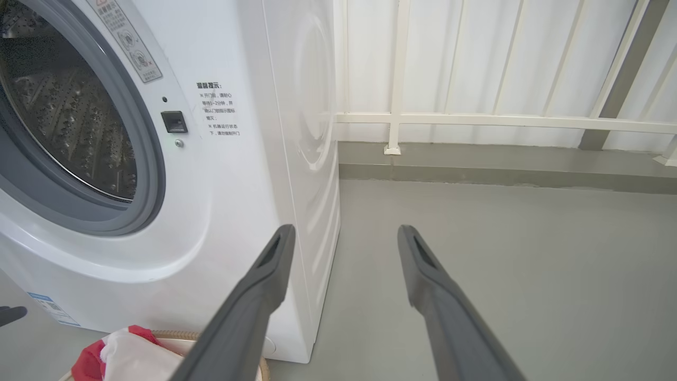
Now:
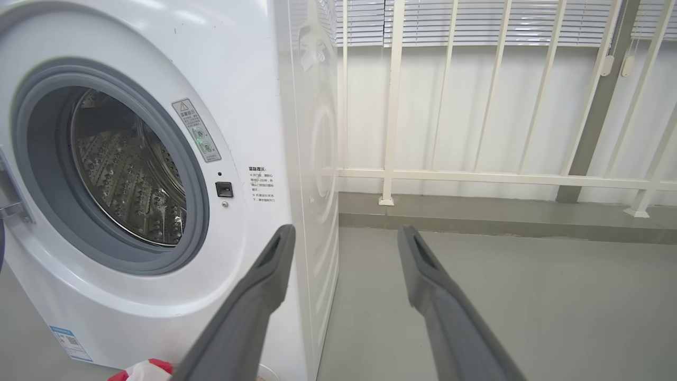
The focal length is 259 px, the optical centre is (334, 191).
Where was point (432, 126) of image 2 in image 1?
[447, 61]
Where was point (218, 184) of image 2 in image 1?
[165, 115]
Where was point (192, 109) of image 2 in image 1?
[112, 1]
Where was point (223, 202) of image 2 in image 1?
[177, 141]
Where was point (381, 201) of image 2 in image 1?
[386, 150]
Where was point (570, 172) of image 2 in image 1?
[601, 114]
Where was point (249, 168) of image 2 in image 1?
[198, 85]
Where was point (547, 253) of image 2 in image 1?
[567, 203]
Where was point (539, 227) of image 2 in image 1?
[559, 176]
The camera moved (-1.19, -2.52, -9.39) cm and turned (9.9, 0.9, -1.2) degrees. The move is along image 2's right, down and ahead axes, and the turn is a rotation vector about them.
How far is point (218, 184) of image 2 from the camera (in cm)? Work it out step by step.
Same point in image 1: (165, 115)
Lens distortion: small
Without the rotation = (165, 115) rotated by (-9.9, -0.9, 1.2) degrees = (166, 158)
Disparity in x = 166 - 218 = -52 px
Pixels from centre = 166 - 334 = -168 px
Depth = (focal length × move right - pixels from centre × move ahead) / disparity = (259 × (-1.19) - (-168) × (-9.39)) / (-52) = (-308.21 - 1577.52) / (-52) = -1885.73 / (-52) = 36.3 cm
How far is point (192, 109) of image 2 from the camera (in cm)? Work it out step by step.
Same point in image 1: (112, 1)
Lens distortion: too large to triangulate
Estimated depth ≈ 32.1 cm
